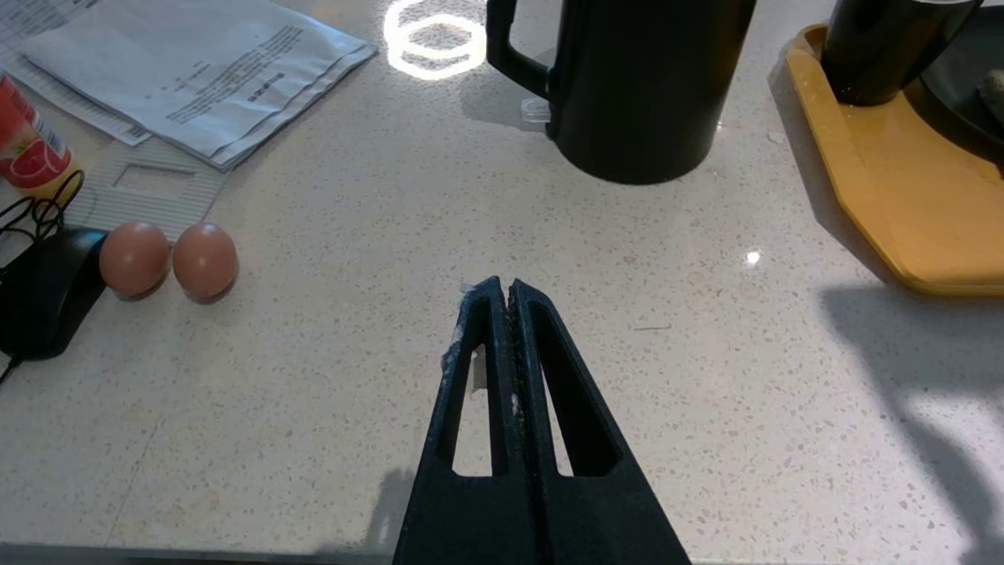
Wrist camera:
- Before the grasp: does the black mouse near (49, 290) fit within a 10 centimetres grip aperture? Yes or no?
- Yes.
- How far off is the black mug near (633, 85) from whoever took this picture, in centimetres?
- Roughly 39.4 centimetres.
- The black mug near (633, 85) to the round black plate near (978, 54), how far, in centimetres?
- Roughly 34.5 centimetres.
